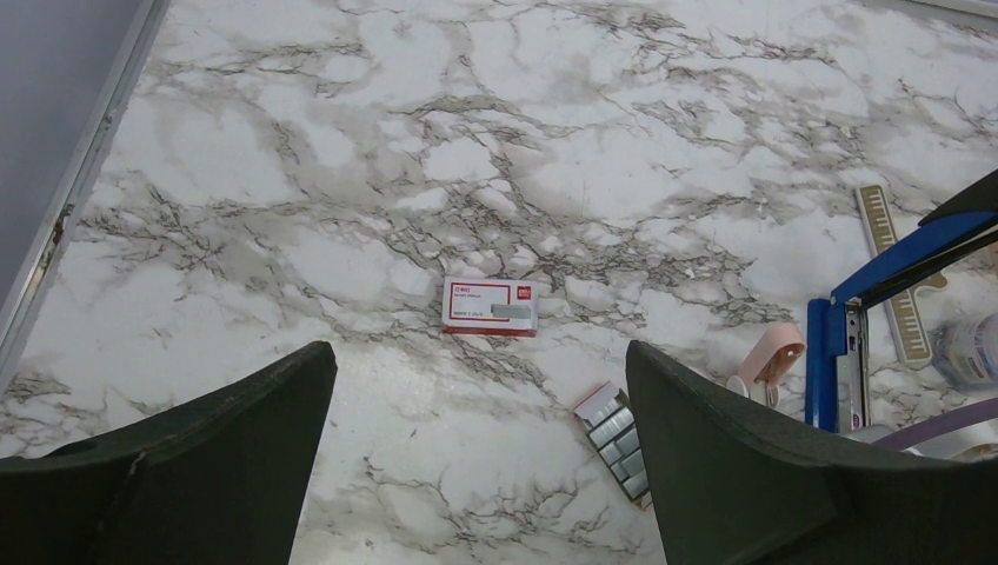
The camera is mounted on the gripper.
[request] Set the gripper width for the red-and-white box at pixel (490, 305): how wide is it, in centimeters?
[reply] The width across the red-and-white box at pixel (490, 305) works out to 3.9 cm.
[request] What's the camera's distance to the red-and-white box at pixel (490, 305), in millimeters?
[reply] The red-and-white box at pixel (490, 305) has a depth from the camera of 364 mm.
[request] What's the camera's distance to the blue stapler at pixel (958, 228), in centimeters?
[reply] The blue stapler at pixel (958, 228) appears at a camera distance of 29.0 cm.
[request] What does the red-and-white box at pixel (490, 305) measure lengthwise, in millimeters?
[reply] At its longest, the red-and-white box at pixel (490, 305) measures roughly 67 mm.
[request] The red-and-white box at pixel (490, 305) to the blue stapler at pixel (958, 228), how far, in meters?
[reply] The distance of the red-and-white box at pixel (490, 305) from the blue stapler at pixel (958, 228) is about 0.285 m.
